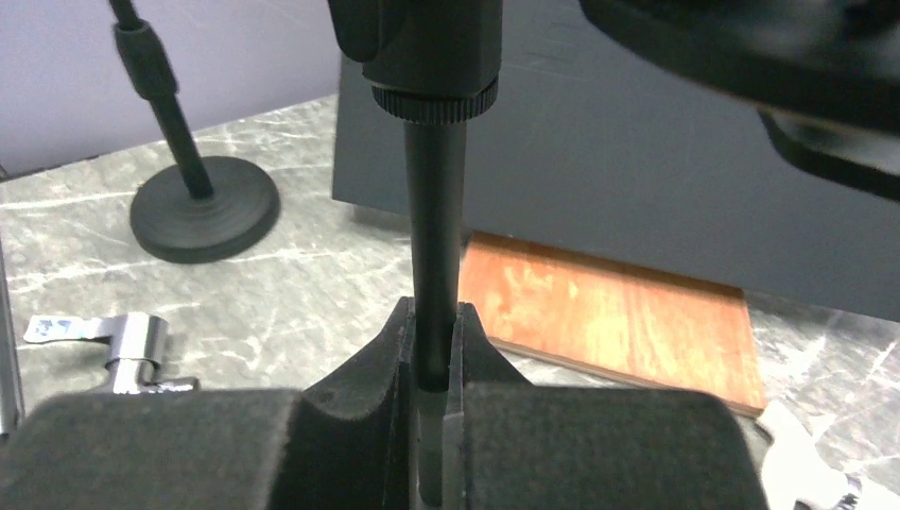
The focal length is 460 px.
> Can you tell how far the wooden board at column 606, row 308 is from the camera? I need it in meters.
0.338
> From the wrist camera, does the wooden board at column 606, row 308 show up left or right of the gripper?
right
